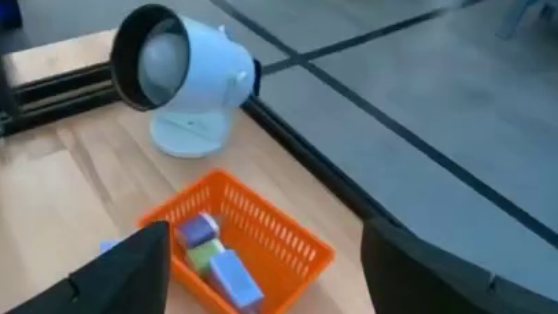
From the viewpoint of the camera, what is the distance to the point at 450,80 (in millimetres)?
2498

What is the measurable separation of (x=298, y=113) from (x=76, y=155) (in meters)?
1.600

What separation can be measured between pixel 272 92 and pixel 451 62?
114.2 centimetres

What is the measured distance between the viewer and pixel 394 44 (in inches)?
106.89

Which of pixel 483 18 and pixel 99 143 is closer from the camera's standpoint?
pixel 99 143

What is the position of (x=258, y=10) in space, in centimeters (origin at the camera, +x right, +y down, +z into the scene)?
(-13.5, -91.6, 280.0)

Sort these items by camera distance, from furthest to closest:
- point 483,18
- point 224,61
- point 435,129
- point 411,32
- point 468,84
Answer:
point 483,18 → point 411,32 → point 468,84 → point 435,129 → point 224,61

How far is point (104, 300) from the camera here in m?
0.063

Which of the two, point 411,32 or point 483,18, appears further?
point 483,18

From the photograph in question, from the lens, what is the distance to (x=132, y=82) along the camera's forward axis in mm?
481

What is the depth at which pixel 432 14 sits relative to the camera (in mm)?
3100

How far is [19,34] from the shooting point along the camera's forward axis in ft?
7.226

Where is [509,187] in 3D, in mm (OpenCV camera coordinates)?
(934, 125, 1926)

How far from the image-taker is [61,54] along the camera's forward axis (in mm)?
674

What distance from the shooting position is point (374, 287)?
101 millimetres

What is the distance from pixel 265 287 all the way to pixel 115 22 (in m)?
2.375

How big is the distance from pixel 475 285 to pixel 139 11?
0.453 meters
